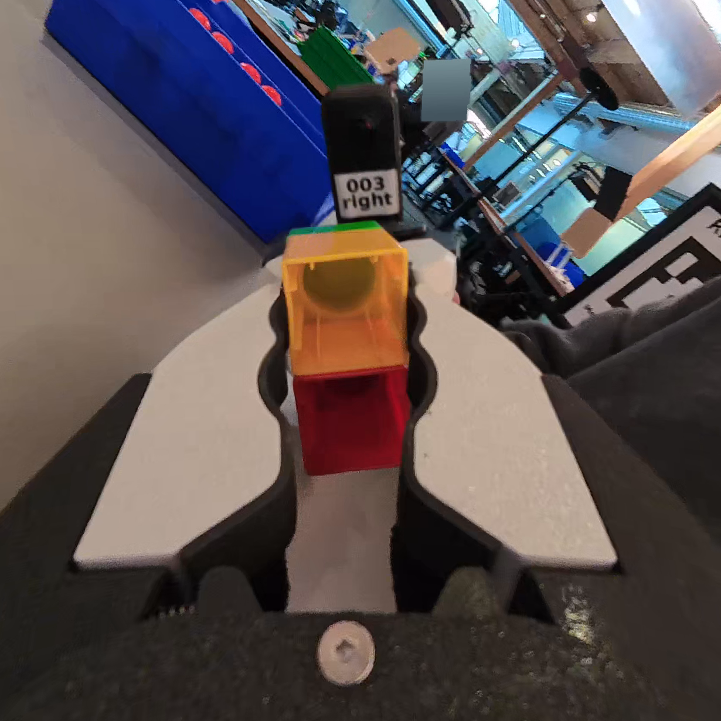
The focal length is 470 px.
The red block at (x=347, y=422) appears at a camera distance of 142 mm.
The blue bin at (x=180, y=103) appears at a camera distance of 391 mm.
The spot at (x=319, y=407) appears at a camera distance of 140 mm.
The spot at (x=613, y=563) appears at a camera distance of 64 mm.
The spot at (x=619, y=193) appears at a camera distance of 2334 mm.
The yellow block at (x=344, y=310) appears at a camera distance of 127 mm.
